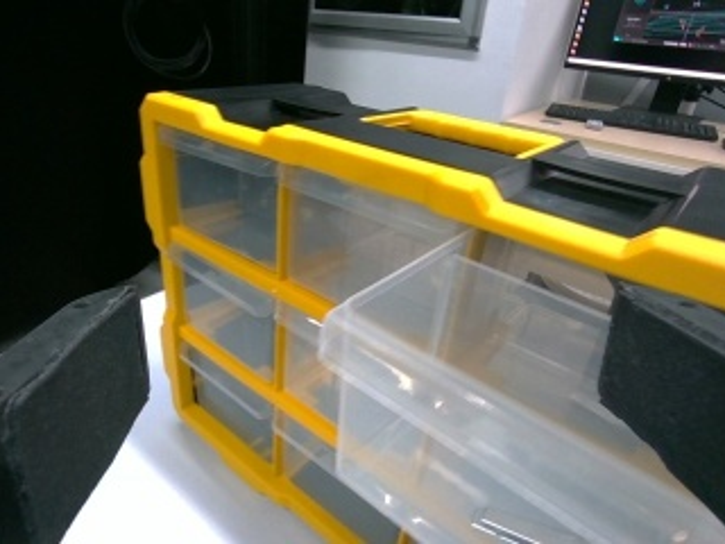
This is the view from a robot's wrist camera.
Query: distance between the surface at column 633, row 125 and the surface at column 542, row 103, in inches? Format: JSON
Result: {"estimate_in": 10.7}
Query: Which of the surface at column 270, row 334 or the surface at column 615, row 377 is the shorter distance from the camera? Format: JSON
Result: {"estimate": "surface at column 615, row 377"}
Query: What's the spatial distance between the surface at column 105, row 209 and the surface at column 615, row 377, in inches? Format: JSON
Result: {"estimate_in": 53.3}
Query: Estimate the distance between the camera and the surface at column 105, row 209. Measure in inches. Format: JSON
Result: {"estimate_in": 48.5}
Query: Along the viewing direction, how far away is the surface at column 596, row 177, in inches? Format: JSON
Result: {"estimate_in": 9.5}
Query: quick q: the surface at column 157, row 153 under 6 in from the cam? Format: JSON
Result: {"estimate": false}
